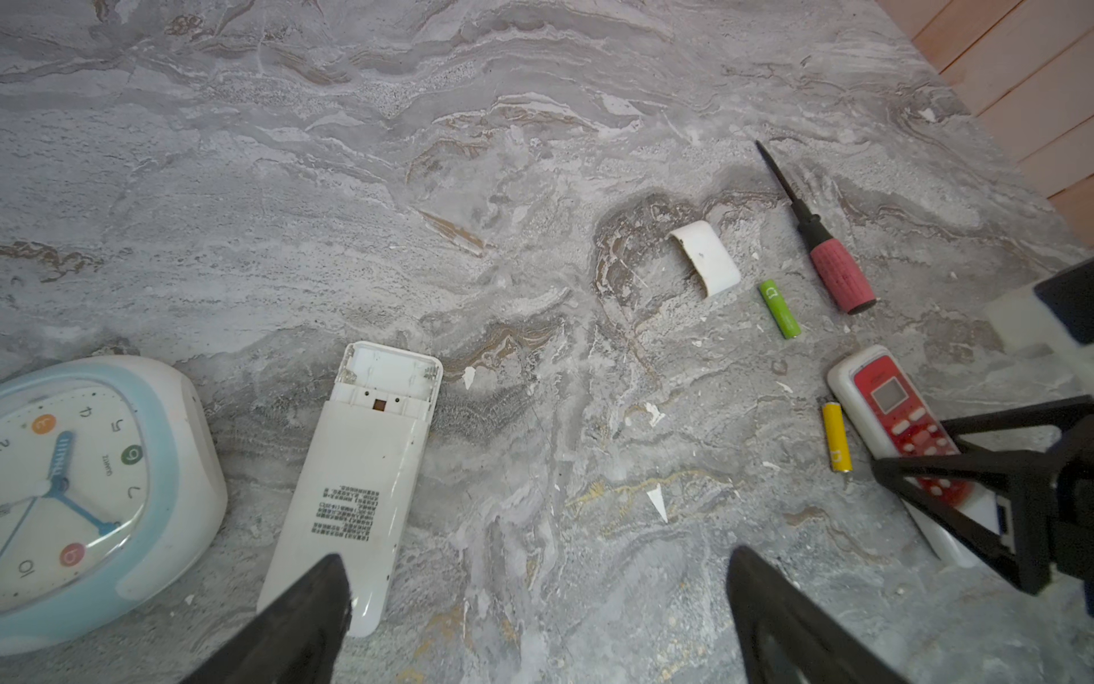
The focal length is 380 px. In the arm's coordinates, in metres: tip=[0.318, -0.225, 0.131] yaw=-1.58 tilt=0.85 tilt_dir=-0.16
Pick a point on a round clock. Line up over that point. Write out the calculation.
Round clock: pixel (111, 478)
Spot straight below the gripper: (493, 542)
Offset right in the image ≈ -0.159 m
Offset up in the image ≈ 0.028 m
Image right, in the arm's axes = (cos(yaw), sin(yaw)) = (cos(-1.58), sin(-1.58)) = (-0.009, -1.000)
Image up, in the arm's axes = (-sin(yaw), cos(yaw)) = (1.000, -0.009)
Move = offset right × image right + offset up × image up = -0.159 × (-0.009, -1.000) + 0.028 × (1.000, -0.009) = (0.029, 0.159) m
Goal = tip + move = (0.318, -0.225) + (0.029, 0.159) = (0.347, -0.066) m
Length of the move = √(0.029² + 0.159²) = 0.162 m
Lined up to begin with (within 0.02 m)? 0.162 ≥ 0.02, so no
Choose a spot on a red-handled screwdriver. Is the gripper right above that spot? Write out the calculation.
Red-handled screwdriver: pixel (841, 274)
Spot straight below the gripper: (493, 542)
Offset right in the image ≈ 0.254 m
Offset up in the image ≈ 0.167 m
Image right, in the arm's axes = (cos(yaw), sin(yaw)) = (cos(-1.58), sin(-1.58)) = (-0.009, -1.000)
Image up, in the arm's axes = (-sin(yaw), cos(yaw)) = (1.000, -0.009)
Move = offset right × image right + offset up × image up = 0.254 × (-0.009, -1.000) + 0.167 × (1.000, -0.009) = (0.165, -0.256) m
Goal = tip + move = (0.318, -0.225) + (0.165, -0.256) = (0.483, -0.481) m
Length of the move = √(0.165² + (-0.256)²) = 0.305 m
Lined up (within 0.02 m)? 0.305 ≥ 0.02, so no
